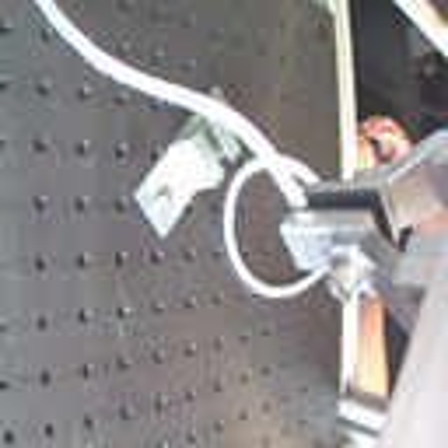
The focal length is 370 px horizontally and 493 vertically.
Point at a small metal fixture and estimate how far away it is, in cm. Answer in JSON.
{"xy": [183, 166], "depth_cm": 23.7}
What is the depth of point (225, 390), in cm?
26.6
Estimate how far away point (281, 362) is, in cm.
30.4
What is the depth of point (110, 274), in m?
0.213
